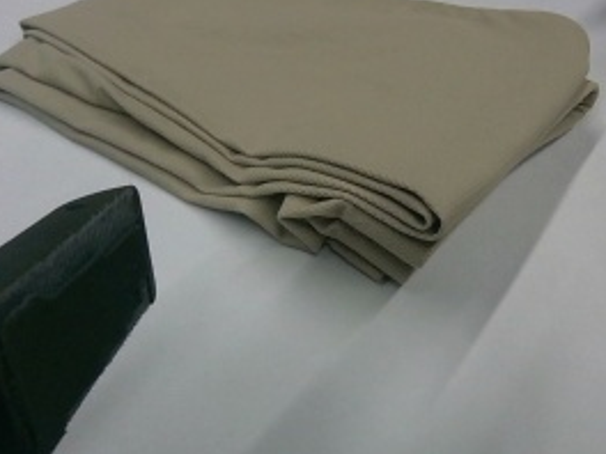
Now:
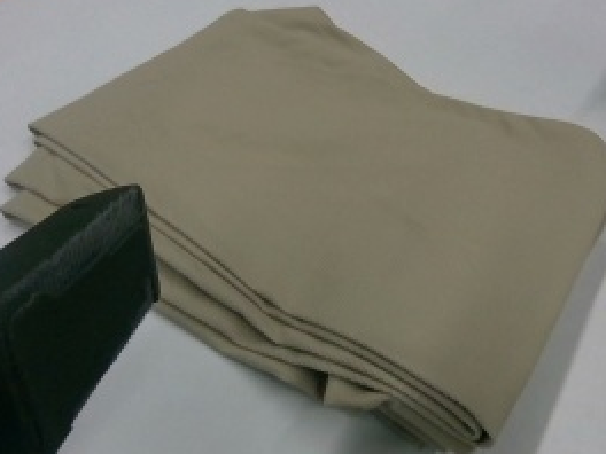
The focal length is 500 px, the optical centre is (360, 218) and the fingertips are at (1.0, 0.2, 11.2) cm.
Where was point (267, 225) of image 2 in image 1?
[241, 93]
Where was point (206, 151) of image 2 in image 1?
[190, 42]
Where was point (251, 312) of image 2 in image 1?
[216, 159]
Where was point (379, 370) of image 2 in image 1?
[334, 179]
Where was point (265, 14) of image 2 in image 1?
out of view
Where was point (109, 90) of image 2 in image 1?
out of view
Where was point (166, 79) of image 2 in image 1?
out of view
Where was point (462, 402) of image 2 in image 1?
[411, 188]
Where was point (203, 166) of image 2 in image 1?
[185, 51]
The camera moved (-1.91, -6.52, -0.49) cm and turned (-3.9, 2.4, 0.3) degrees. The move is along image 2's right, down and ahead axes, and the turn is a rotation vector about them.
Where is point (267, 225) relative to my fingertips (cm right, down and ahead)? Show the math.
In image 1: (241, 93)
Lens distortion: small
Corrected for the turn = (241, 93) rotated by (3.9, -2.4, -0.3) degrees = (215, 55)
Shift in y = 55 - 225 = -170 px
Pixels from centre = 55 - 218 = -163 px
Depth = (focal length · move down - pixels from centre · move ahead) / shift = (500 · (-6.52) - (-163) · (-0.49)) / (-170) = (-3260 - 79.87) / (-170) = -3339.87 / (-170) = 19.6 cm
Right of the camera = (x - centre x) · depth / focal length = (267 - 360) · 19.6 / 500 = -3.6 cm
Down from the camera = (y - centre y) · depth / focal length = (225 - 218) · 19.6 / 500 = 0.3 cm
Offset = (right, down, depth) - fingertips = (-3.6, 0.3, 19.6) - (1.0, 0.2, 11.2) = (-4.6, 0.1, 8.4) cm
Between the fingers? no
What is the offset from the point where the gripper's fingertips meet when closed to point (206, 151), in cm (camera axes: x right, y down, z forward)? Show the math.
In image 1: (190, 42)
Lens distortion: small
Corrected for the turn = (190, 42) rotated by (3.9, -2.4, -0.3) degrees = (160, 1)
Shift in y = 1 - 151 = -150 px
Pixels from centre = 1 - 218 = -217 px
Depth = (focal length · move down - pixels from centre · move ahead) / shift = (500 · (-6.52) - (-217) · (-0.49)) / (-150) = (-3260 - 106.33) / (-150) = -3366.33 / (-150) = 22.4 cm
Right of the camera = (x - centre x) · depth / focal length = (206 - 360) · 22.4 / 500 = -6.9 cm
Down from the camera = (y - centre y) · depth / focal length = (151 - 218) · 22.4 / 500 = -3.0 cm
Offset = (right, down, depth) - fingertips = (-6.9, -3.0, 22.4) - (1.0, 0.2, 11.2) = (-7.9, -3.2, 11.2) cm
Between the fingers? no
